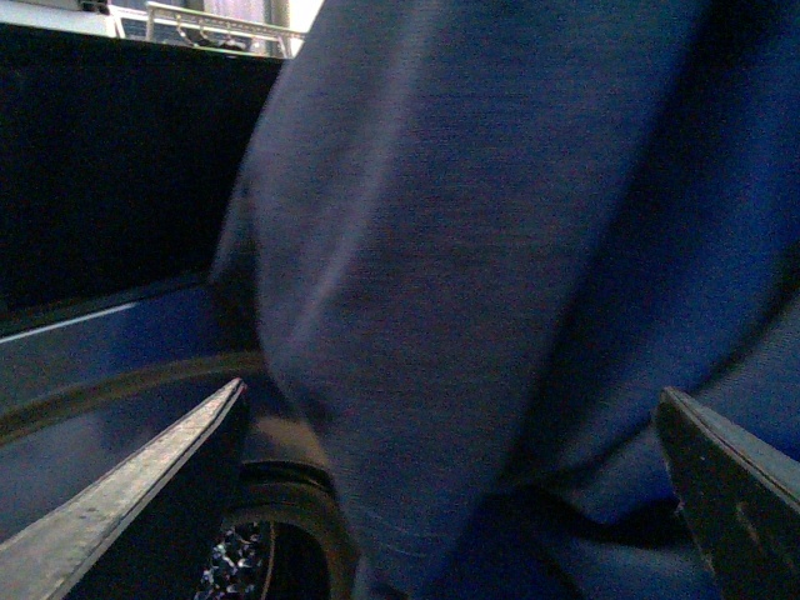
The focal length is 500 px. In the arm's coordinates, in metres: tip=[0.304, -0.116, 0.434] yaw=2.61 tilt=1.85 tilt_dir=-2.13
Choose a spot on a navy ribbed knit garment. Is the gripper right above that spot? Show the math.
Navy ribbed knit garment: pixel (499, 250)
Spot straight below the gripper: (450, 397)
Gap right in the image ~ 0.010 m
Gap up in the image ~ -0.003 m
Image right, in the arm's axes = (cos(yaw), sin(yaw)) = (cos(2.61), sin(2.61)) = (-0.862, 0.507)
Image up, in the arm's axes = (-sin(yaw), cos(yaw)) = (-0.507, -0.862)
Move = gap right * image right + gap up * image up = 0.010 * (-0.862, 0.507) + (-0.003) * (-0.507, -0.862) = (-0.007, 0.008) m
Target = tip + move = (0.304, -0.116) + (-0.007, 0.008) = (0.297, -0.108) m
Distance to move = sqrt((-0.007)**2 + 0.008**2) = 0.011 m
Lined up (within 0.02 m)? 0.011 < 0.02, so yes
